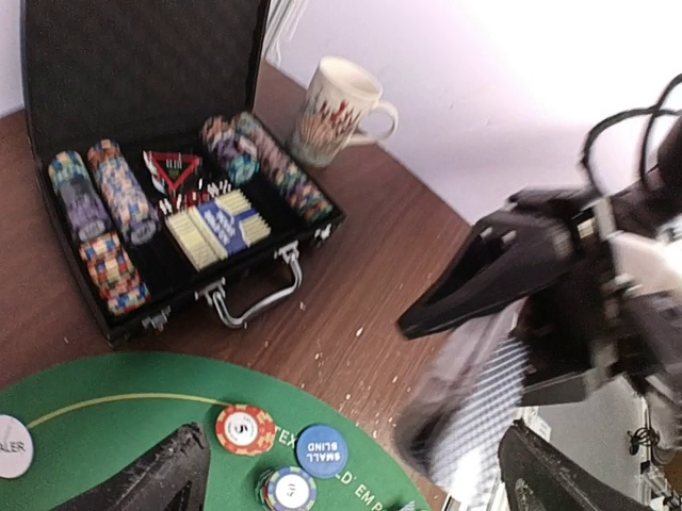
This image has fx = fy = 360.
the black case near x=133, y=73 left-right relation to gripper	Left
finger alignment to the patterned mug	Left 1.5 centimeters and up 10.9 centimeters
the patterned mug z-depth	40.4 centimeters
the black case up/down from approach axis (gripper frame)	Up 14.8 centimeters
